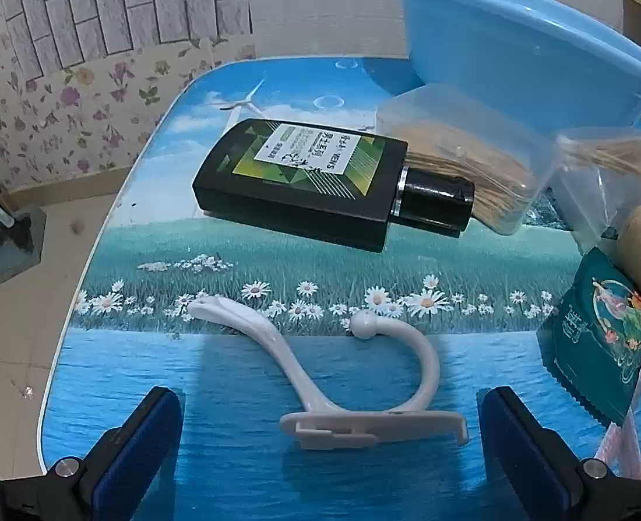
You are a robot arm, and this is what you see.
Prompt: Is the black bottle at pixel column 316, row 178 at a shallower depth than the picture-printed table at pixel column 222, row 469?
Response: no

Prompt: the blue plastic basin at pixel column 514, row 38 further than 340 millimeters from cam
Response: no

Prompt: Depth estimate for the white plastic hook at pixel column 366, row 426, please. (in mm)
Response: 101 millimeters

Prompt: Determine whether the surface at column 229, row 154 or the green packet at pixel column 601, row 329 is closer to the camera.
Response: the green packet at pixel column 601, row 329

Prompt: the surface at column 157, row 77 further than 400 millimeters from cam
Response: yes

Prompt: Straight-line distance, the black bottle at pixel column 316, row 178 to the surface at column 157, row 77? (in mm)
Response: 831 millimeters

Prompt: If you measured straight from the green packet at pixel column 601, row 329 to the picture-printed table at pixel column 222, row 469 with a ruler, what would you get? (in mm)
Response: 155 millimeters

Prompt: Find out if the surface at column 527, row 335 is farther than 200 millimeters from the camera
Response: no

